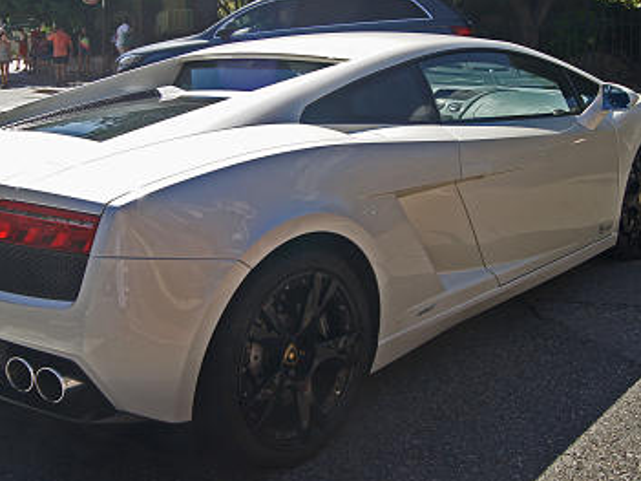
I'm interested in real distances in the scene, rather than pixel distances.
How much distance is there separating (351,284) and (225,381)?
1.79 feet

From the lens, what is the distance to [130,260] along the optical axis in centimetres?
218

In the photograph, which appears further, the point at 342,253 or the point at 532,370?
the point at 532,370

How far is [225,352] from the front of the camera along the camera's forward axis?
236cm

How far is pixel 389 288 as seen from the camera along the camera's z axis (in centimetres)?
285

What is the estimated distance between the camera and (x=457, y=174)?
3.13 metres

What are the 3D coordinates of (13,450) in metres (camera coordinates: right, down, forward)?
(-0.97, 0.66, 2.75)

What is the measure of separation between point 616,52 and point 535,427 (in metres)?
14.6

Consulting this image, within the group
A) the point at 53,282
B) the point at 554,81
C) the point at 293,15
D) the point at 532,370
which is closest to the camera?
the point at 53,282

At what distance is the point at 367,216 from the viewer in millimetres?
2745

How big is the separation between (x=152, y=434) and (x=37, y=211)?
0.68 m

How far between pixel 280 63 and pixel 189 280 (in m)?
1.36

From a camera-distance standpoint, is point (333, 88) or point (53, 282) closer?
point (53, 282)

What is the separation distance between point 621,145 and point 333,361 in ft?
7.43

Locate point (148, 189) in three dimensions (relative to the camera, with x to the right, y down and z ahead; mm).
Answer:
(-450, -134, 2257)

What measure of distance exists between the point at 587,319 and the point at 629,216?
2.95ft

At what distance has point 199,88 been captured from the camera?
3445mm

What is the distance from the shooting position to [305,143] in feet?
8.78

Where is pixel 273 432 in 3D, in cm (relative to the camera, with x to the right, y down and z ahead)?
(-14, 55, 255)

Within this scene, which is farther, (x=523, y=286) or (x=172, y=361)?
(x=523, y=286)

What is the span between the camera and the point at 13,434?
286 cm

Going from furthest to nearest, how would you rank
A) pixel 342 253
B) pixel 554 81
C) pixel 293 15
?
pixel 293 15, pixel 554 81, pixel 342 253

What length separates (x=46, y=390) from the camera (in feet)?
7.52
